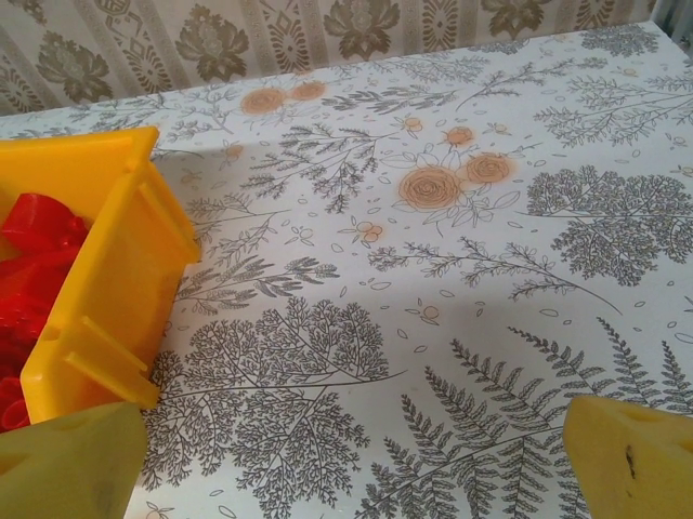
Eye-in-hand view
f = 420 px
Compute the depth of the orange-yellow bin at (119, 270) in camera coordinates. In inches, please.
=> 7.5 inches, roughly.
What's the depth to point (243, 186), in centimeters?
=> I'd say 30.4 centimeters.
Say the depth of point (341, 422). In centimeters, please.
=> The camera is 19.5 centimeters from point (341, 422).
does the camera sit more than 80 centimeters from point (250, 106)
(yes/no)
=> no
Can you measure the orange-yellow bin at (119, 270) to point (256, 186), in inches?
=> That's roughly 5.2 inches.
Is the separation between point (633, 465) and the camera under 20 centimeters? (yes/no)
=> yes
